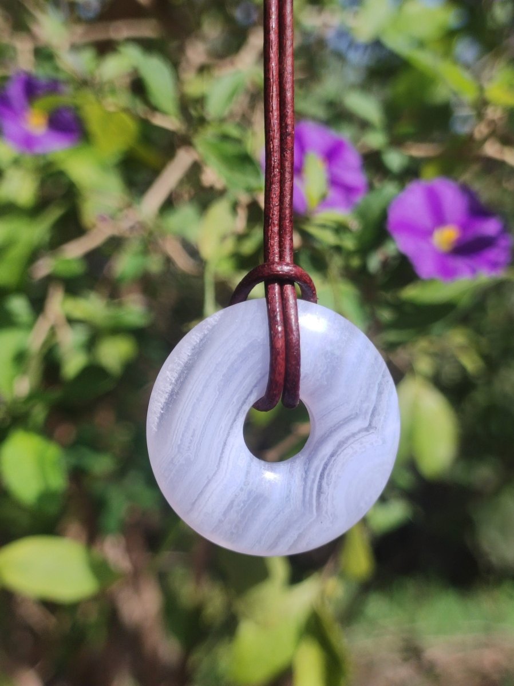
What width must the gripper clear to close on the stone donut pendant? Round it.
Around 0.03m, I'd say.
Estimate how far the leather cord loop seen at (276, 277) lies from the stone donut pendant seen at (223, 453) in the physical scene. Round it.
About 0.02m.
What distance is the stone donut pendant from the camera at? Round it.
Looks like 0.11m.
